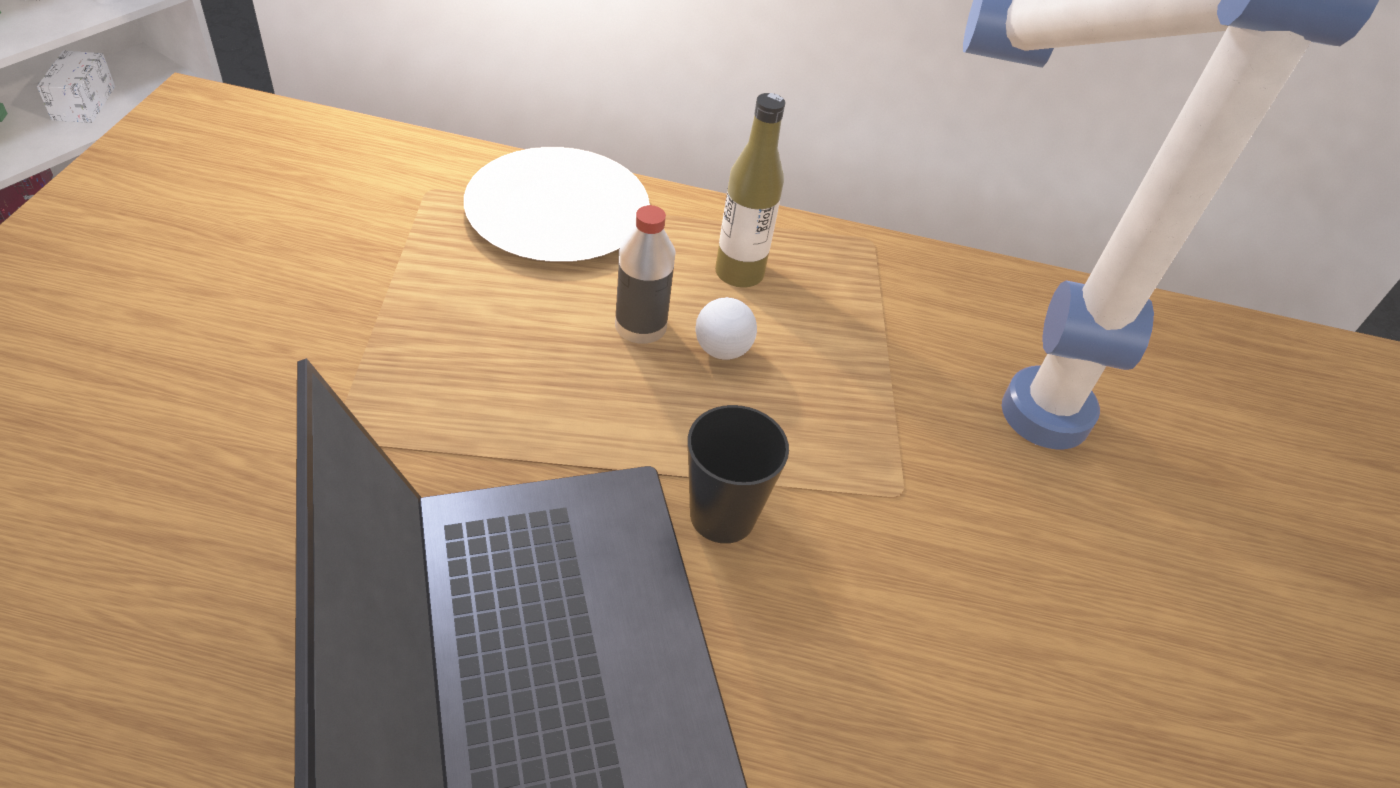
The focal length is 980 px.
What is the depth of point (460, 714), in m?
0.77
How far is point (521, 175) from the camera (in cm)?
124.8
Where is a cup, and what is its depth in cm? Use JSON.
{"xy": [736, 458], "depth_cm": 93.2}
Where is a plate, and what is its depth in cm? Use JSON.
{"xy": [554, 203], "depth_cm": 122.4}
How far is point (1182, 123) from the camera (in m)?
0.79
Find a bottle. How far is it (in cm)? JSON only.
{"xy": [645, 278], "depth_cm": 101.3}
